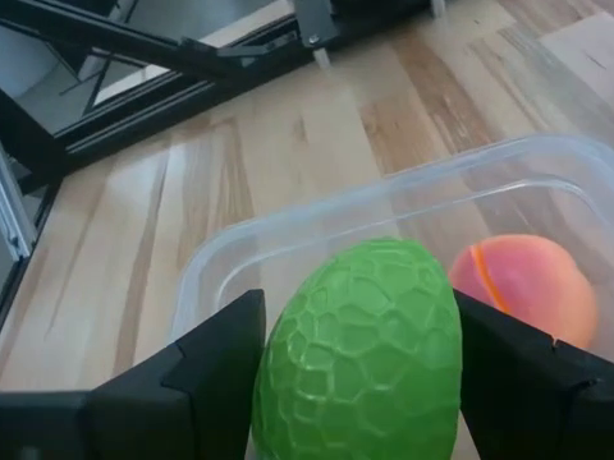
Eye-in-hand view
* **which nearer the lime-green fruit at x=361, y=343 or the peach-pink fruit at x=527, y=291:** lime-green fruit
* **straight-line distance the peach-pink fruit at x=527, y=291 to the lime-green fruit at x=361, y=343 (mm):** 96
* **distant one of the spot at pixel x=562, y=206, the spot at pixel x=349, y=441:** spot at pixel x=562, y=206
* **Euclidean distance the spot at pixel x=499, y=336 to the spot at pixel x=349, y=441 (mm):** 33
